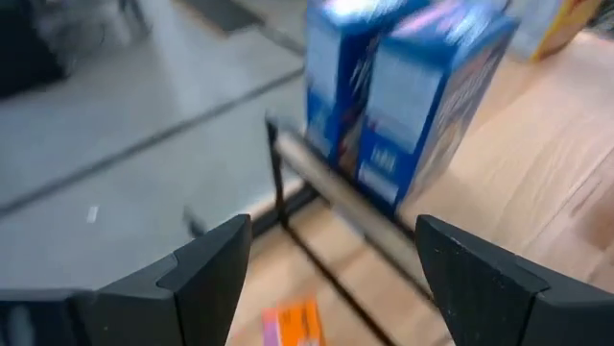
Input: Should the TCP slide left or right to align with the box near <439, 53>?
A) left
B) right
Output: B)
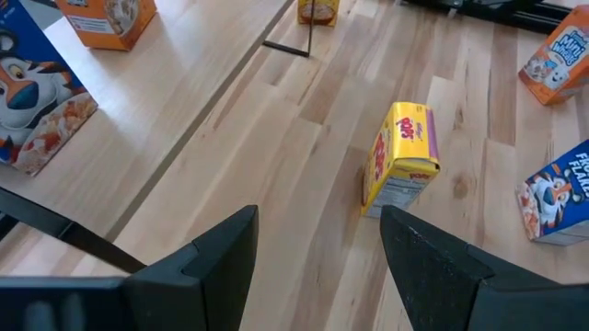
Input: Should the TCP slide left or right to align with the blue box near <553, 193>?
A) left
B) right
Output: B)
